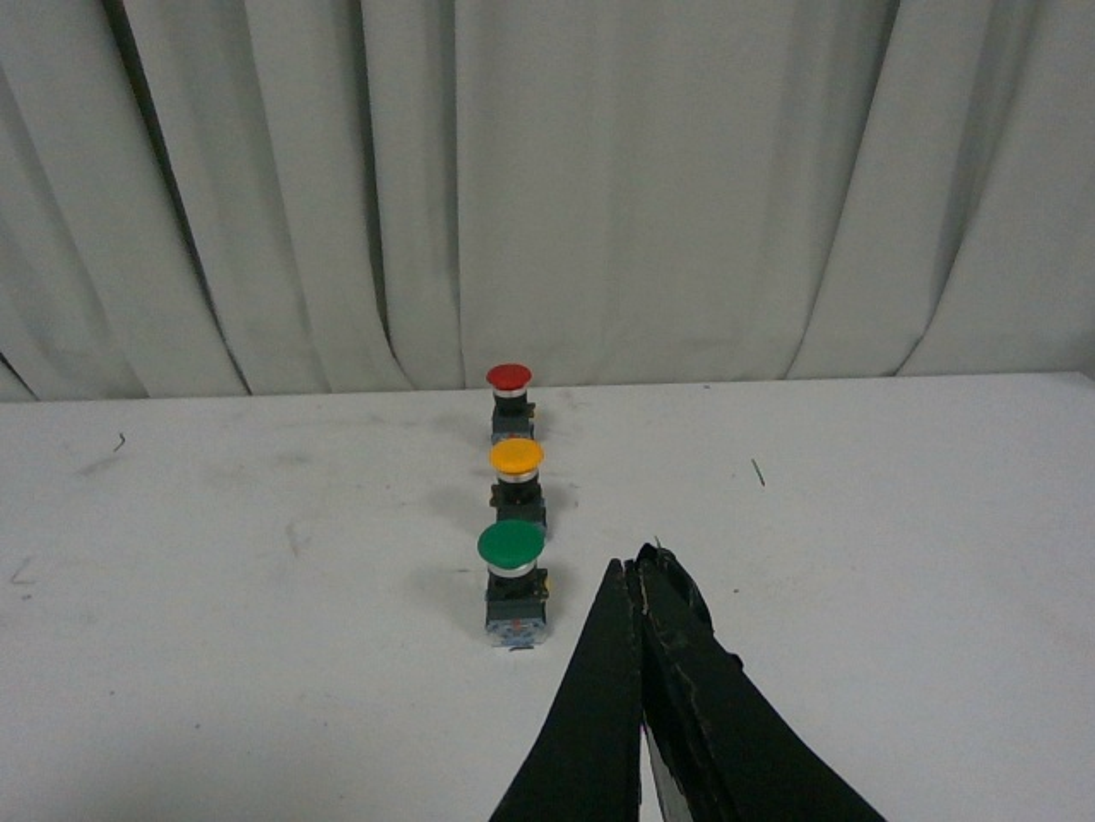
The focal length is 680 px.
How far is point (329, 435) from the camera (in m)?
0.651
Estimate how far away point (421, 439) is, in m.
0.639
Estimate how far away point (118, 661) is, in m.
0.427
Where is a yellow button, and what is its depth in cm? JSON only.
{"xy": [515, 454], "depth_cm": 47.6}
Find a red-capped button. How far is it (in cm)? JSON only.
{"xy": [510, 375], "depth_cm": 58.1}
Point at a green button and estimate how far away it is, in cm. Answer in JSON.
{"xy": [510, 543], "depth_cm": 39.7}
